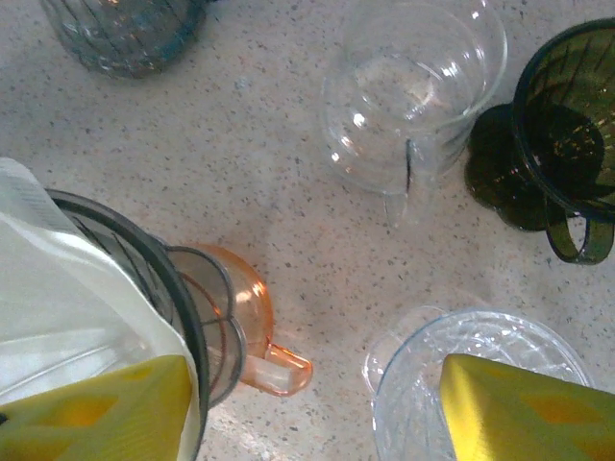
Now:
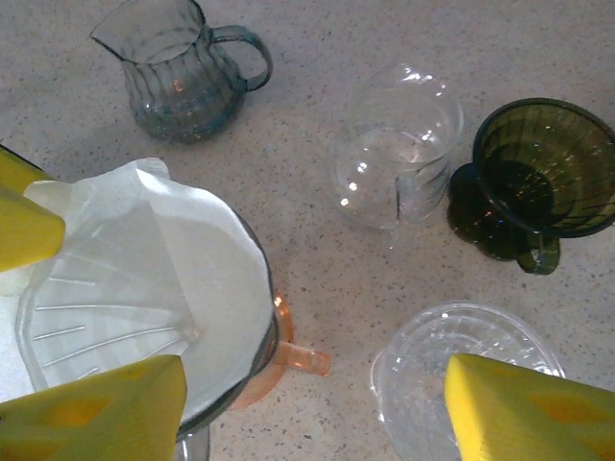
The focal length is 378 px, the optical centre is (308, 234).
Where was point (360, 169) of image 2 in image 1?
[357, 122]
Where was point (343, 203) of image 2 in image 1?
[335, 157]
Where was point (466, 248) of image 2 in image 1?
[484, 214]
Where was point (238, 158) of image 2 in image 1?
[203, 97]
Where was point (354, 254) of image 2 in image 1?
[348, 221]
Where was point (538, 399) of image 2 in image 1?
on the gripper
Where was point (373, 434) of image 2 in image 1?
[365, 425]
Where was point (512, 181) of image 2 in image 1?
[553, 132]
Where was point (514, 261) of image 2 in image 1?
[542, 232]
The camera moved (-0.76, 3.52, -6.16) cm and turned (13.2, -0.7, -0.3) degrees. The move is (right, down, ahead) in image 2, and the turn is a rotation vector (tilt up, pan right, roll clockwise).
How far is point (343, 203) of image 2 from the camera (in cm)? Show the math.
Same point in image 1: (335, 157)
Lens distortion: small
Without the rotation = (335, 157) rotated by (-13.2, 0.7, 0.3) degrees = (339, 245)
Parallax in y = 245 − 203 = 42 px
Pixels from centre = 245 − 234 = 11 px
Depth = (focal length × move down − pixels from centre × move ahead) / parallax = (378 × 3.52 − 11 × (-6.16)) / 42 = (1330.56 − (-67.76)) / 42 = 1398.32 / 42 = 33.3 cm
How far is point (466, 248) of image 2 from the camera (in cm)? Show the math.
Same point in image 1: (484, 214)
Lens distortion: small
Without the rotation = (484, 214) rotated by (-13.2, 0.7, 0.3) degrees = (492, 303)
Parallax in y = 303 − 248 = 55 px
Pixels from centre = 303 − 234 = 69 px
Depth = (focal length × move down − pixels from centre × move ahead) / parallax = (378 × 3.52 − 69 × (-6.16)) / 55 = (1330.56 − (-425.04)) / 55 = 1755.6 / 55 = 31.9 cm
